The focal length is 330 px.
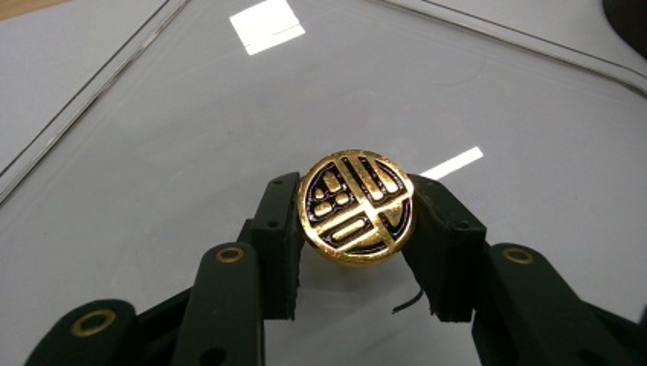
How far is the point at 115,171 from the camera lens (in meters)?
0.135

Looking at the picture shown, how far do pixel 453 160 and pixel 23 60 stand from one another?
20.6 centimetres

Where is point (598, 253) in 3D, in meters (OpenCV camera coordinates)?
(0.103, 0.027, 0.123)

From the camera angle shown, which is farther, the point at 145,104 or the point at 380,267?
the point at 145,104

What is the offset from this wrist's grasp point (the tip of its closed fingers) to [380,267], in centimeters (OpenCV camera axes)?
(1.1, 2.3, 0.7)

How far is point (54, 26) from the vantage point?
0.168 metres

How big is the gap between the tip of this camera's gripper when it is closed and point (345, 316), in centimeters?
3.9

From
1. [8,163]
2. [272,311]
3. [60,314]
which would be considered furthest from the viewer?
[8,163]

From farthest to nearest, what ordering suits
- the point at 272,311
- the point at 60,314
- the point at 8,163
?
1. the point at 8,163
2. the point at 60,314
3. the point at 272,311

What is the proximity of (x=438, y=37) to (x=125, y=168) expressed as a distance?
15.9cm

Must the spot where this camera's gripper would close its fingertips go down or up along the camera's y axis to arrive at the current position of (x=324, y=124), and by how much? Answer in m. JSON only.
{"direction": "up", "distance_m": 0.033}

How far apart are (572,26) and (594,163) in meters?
0.083

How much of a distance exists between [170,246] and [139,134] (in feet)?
0.175

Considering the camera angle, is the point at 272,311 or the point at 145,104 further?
the point at 145,104

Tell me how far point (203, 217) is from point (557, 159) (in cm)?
14.8

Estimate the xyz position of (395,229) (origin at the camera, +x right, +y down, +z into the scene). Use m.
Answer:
(0.017, 0.011, 0.079)

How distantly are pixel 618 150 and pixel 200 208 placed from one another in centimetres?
17.8

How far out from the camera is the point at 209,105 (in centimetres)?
14.8

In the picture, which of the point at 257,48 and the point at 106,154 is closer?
the point at 106,154

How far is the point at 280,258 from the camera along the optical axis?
0.071 m

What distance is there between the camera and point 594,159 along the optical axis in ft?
0.459

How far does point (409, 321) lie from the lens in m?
0.113

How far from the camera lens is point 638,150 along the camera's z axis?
142mm

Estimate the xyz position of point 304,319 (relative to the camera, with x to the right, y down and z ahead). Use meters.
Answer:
(-0.007, 0.047, 0.113)

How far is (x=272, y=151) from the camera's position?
0.139m

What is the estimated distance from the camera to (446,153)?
140 mm

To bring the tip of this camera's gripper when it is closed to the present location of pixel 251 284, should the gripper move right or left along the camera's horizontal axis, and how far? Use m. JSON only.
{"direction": "left", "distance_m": 0.023}
